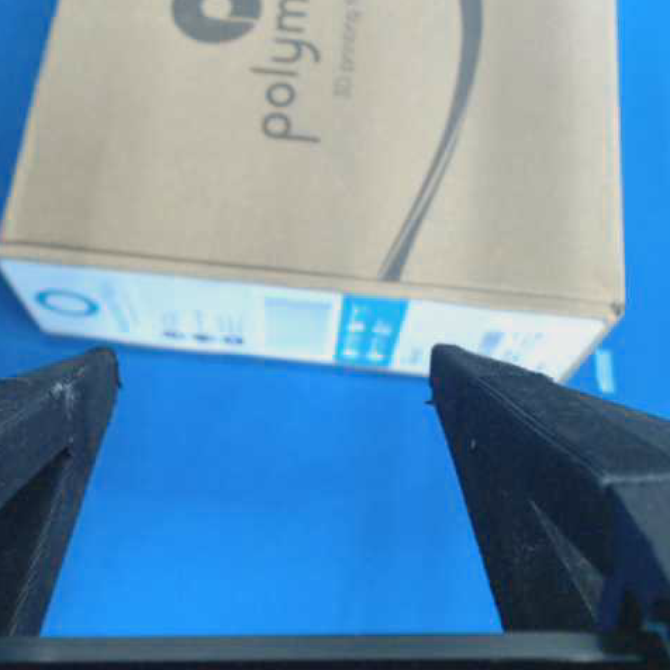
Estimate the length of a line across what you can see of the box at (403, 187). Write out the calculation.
Real span ≈ 19.9 cm
Opposite edges: (11, 187), (621, 187)
Span in pixels = 621 - 11 = 610 px
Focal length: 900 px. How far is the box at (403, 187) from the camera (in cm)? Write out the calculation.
Depth = focal length · real span / span in pixels = 900 · 19.9 / 610 = 29.4 cm
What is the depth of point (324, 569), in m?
0.320
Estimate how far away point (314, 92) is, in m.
0.300
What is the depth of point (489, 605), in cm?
31.6
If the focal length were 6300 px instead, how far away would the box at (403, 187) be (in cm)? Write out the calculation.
Depth = focal length · real span / span in pixels = 6300 · 19.9 / 610 = 205.5 cm
